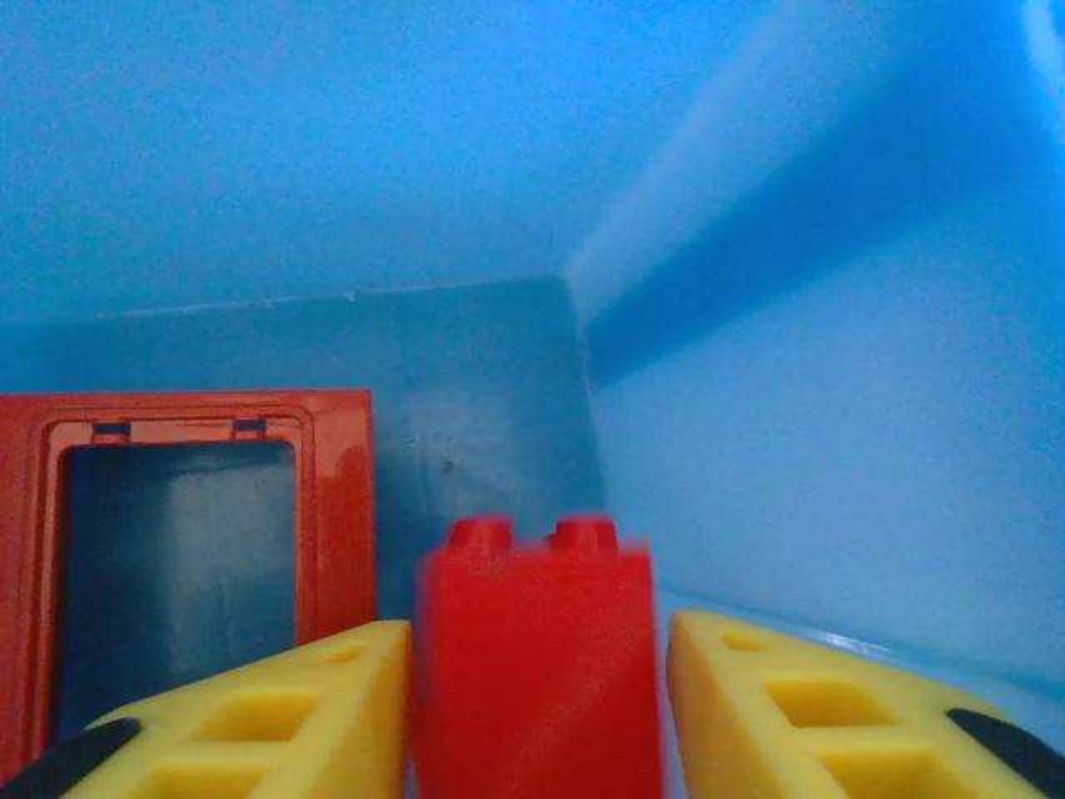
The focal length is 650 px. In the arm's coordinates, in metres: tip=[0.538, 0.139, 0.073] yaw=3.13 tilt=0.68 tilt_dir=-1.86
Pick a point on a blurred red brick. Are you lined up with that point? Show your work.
Blurred red brick: pixel (533, 668)
Spot straight below the gripper: (542, 646)
Gap right in the picture ≈ -0.004 m
Gap up in the picture ≈ -0.001 m
Picture right, in the arm's axes = (cos(yaw), sin(yaw)) = (cos(3.13), sin(3.13)) = (-1.000, 0.012)
Picture up, in the arm's axes = (-sin(yaw), cos(yaw)) = (-0.012, -1.000)
Move = gap right × picture right + gap up × picture up = -0.004 × (-1.000, 0.012) + (-0.001) × (-0.012, -1.000) = (0.004, 0.001) m
Target = tip + move = (0.538, 0.139) + (0.004, 0.001) = (0.542, 0.140) m
Distance to move = √(0.004² + 0.001²) = 0.004 m
Lined up (within 0.02 m)? 0.004 < 0.02, so yes
